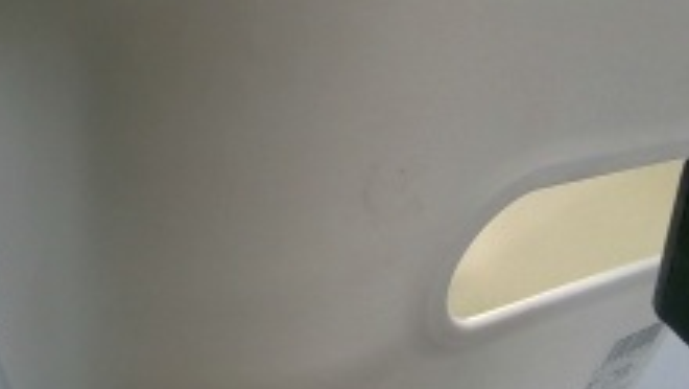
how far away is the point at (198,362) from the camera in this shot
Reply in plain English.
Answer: Seen from the camera, the point at (198,362) lies at a depth of 10.7 cm.
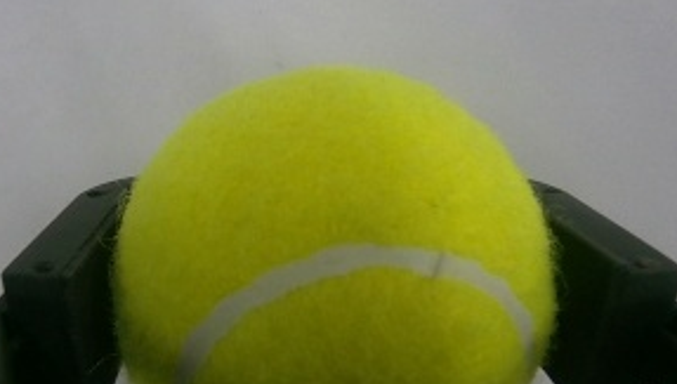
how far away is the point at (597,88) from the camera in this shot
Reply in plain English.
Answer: Seen from the camera, the point at (597,88) lies at a depth of 13.1 cm.
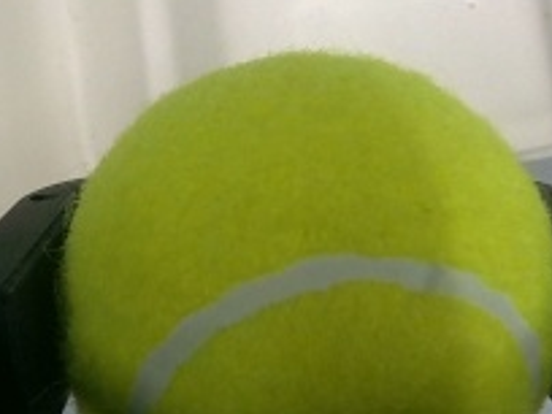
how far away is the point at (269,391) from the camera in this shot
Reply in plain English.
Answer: Seen from the camera, the point at (269,391) lies at a depth of 6.3 cm.
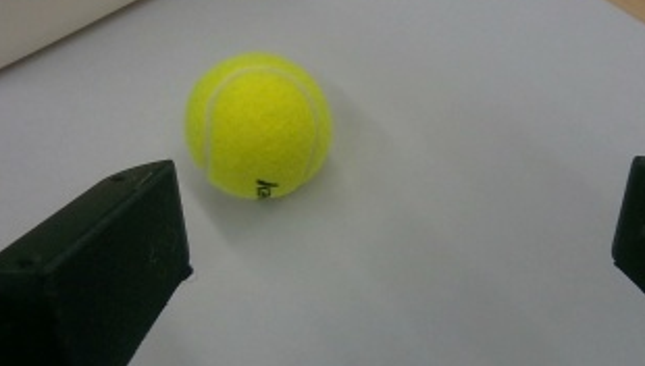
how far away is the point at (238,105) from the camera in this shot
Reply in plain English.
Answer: Seen from the camera, the point at (238,105) lies at a depth of 18.5 cm.
